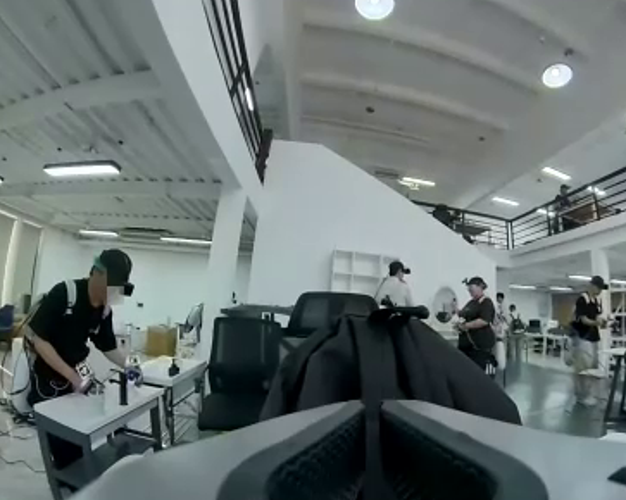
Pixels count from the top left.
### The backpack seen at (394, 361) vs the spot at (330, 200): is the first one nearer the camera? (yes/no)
yes

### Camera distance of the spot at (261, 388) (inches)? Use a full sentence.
Relative to the camera, the spot at (261, 388) sits at a depth of 66.1 inches.

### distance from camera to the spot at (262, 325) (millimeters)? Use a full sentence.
Along the camera's viewing axis, the spot at (262, 325) is 1893 millimeters out.

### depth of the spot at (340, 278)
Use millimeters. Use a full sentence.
From where the picture was taken, the spot at (340, 278) is about 3359 millimeters away.

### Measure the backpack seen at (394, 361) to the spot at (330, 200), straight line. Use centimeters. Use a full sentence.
From the backpack seen at (394, 361) to the spot at (330, 200) it is 362.6 centimeters.

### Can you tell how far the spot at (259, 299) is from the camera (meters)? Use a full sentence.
The spot at (259, 299) appears at a camera distance of 3.373 meters.

